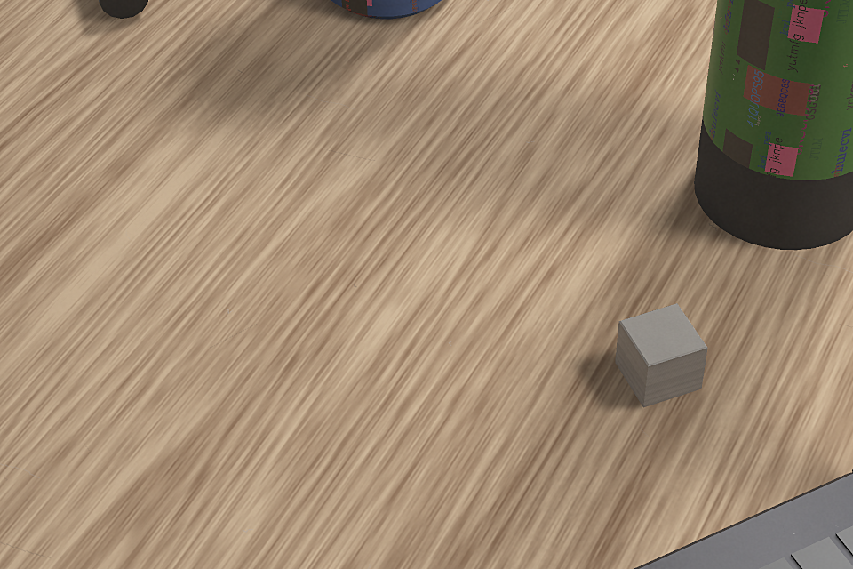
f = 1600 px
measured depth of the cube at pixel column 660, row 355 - 60.9 centimeters.
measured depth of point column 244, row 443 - 61.6 centimeters.
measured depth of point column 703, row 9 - 80.2 centimeters.
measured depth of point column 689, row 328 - 61.8 centimeters.
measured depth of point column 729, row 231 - 68.9 centimeters.
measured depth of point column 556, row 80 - 76.5 centimeters.
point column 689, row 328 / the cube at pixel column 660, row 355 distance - 1.8 centimeters.
